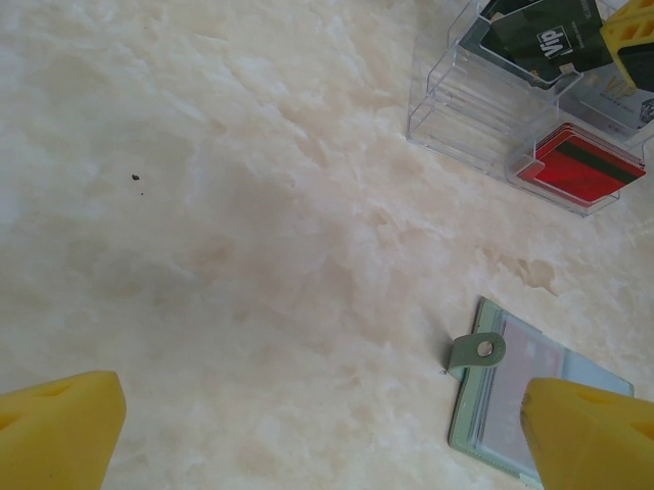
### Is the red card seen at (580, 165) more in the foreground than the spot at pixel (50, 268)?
nope

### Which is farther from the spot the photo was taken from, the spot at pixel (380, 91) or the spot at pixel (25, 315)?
spot at pixel (380, 91)

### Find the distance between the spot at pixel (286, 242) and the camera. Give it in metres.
0.246

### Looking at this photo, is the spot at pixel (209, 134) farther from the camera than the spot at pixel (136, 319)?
yep

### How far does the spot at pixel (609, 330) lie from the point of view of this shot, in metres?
0.336

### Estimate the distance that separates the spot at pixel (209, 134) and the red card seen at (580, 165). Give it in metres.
0.288

